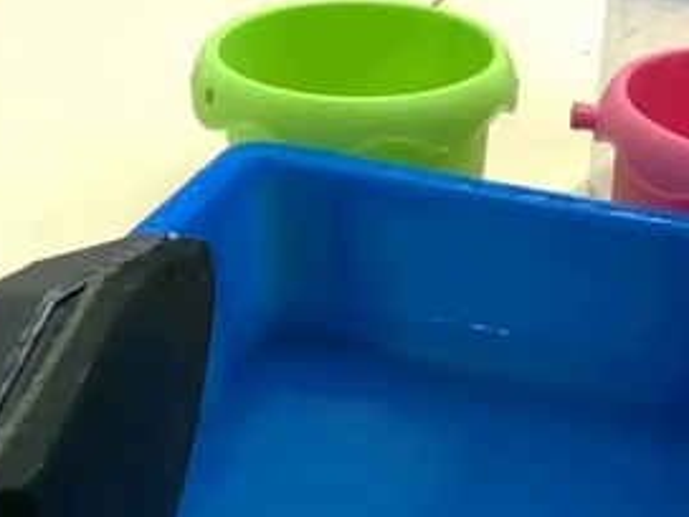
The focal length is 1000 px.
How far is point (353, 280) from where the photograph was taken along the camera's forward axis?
32.5 cm

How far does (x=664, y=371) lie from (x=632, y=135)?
0.077m

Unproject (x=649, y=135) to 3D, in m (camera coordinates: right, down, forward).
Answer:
(0.096, -0.039, 0.309)

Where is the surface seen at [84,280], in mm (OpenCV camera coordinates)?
(-19, 2, 78)

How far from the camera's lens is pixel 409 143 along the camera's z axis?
0.323 metres

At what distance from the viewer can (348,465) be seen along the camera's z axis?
30.1 cm

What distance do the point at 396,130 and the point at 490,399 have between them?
9.1 centimetres

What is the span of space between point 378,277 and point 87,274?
244 mm

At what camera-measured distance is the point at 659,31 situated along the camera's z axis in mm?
403

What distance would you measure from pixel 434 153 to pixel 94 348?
264mm

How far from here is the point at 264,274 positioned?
336 millimetres

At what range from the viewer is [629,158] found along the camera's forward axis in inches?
12.44

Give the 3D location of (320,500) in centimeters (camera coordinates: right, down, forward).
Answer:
(-0.7, 7.0, 28.9)

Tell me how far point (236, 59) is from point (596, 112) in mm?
133

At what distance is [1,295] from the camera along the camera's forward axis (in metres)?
0.076

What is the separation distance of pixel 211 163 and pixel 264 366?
7.0cm

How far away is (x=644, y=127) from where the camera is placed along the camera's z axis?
312 millimetres

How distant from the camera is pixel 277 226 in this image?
0.327 metres
